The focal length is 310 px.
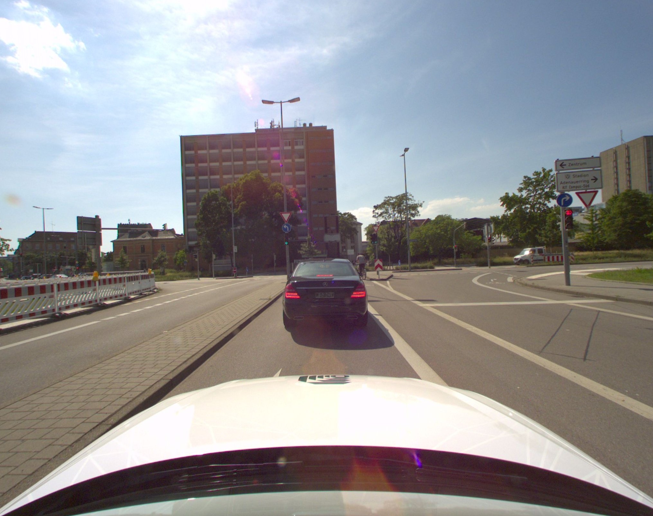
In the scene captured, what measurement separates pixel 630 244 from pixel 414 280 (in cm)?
5689

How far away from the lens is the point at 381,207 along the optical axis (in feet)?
241

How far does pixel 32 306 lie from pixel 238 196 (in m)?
52.5

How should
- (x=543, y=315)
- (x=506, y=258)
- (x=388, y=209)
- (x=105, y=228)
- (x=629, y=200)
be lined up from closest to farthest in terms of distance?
(x=543, y=315) < (x=105, y=228) < (x=506, y=258) < (x=629, y=200) < (x=388, y=209)

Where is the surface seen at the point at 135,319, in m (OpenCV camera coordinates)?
(-5.51, 1.73, 8.83)

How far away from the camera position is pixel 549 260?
101 ft

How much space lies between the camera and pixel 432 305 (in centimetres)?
965

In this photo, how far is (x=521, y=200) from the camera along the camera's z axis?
173 ft

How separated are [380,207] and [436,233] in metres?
30.4

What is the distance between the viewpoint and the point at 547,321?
706cm

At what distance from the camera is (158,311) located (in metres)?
9.97

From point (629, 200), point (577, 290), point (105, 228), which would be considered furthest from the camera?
point (629, 200)

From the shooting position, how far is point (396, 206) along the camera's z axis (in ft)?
237

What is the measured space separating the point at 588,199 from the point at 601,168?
1.29 m

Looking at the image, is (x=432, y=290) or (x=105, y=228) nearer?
(x=432, y=290)

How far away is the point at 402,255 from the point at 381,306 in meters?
61.5

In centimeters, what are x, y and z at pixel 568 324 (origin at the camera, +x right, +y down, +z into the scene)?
(509, 139, 671)

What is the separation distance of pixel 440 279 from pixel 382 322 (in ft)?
44.6

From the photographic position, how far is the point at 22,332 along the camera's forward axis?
785 centimetres

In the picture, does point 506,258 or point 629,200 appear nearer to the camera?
point 506,258

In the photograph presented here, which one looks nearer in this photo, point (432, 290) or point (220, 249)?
point (432, 290)

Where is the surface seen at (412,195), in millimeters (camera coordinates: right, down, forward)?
(20860, -14899, 75984)

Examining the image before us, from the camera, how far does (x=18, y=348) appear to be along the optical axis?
19.5ft
